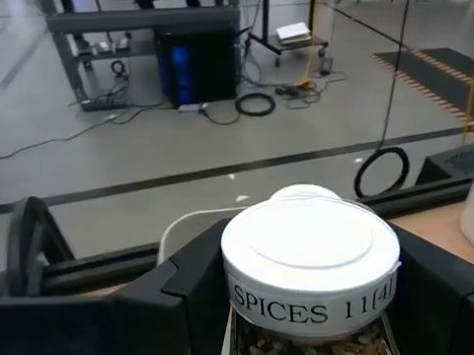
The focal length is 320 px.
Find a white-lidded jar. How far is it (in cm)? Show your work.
Location: (310, 247)
Edges: (223, 256), (396, 268)
Size in the image = √((396 - 223)² + (268 - 256)²) = 173 px
Physical size ≈ 3.9 cm
Distance from the camera = focal length · physical size / size in the image = 320 · 3.9 / 173 = 7.2 cm
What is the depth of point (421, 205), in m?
0.32
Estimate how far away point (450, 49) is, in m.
3.10
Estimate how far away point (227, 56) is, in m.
2.09
